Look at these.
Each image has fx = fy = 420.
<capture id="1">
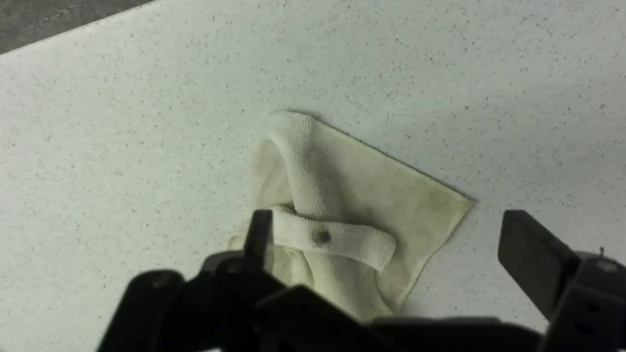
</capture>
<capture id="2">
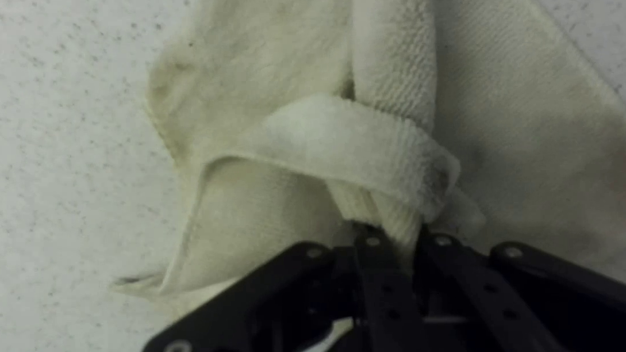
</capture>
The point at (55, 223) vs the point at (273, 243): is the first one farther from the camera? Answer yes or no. yes
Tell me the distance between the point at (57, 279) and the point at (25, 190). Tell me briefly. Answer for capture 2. Close to 2.0 inches.
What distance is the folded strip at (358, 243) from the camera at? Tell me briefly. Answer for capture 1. Looks like 13.4 inches.
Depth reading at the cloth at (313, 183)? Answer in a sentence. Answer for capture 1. Its depth is about 12.6 inches.
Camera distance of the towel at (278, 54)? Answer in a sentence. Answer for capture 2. It's about 6.3 inches away.
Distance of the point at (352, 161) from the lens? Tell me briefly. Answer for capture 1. Around 13.7 inches.
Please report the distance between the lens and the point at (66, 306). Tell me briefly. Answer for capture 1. Approximately 16.1 inches.
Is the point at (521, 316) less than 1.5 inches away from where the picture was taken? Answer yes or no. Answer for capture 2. no
